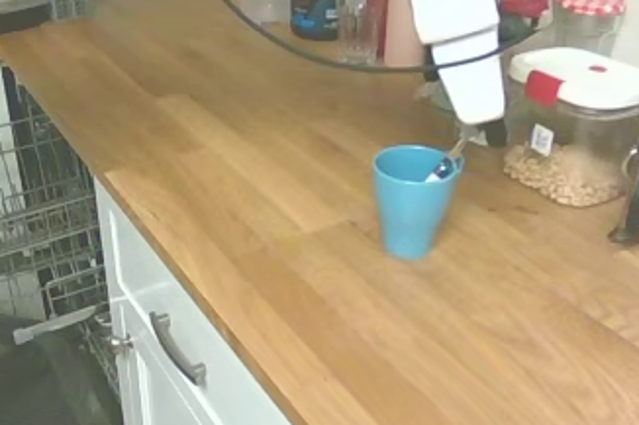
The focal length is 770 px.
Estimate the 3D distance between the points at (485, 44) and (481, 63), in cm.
1.5
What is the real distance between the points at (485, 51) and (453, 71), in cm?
2.8
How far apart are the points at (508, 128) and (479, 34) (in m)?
0.16
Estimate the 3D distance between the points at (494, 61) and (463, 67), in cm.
2.4
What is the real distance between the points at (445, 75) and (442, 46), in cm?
2.4
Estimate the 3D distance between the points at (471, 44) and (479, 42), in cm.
0.6
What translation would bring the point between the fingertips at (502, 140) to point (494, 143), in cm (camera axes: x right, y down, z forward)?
-1.0, 0.4, -0.6
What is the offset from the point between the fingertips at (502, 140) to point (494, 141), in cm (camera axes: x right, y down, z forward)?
-1.0, 0.2, -0.8
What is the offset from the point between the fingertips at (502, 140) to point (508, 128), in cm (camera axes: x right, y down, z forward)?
-0.2, -1.0, -2.5
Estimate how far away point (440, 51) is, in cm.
61.6
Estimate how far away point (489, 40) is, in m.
0.60
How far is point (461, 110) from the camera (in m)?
0.63
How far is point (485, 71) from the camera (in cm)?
60.9
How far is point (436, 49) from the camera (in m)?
0.62
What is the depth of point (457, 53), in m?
0.61
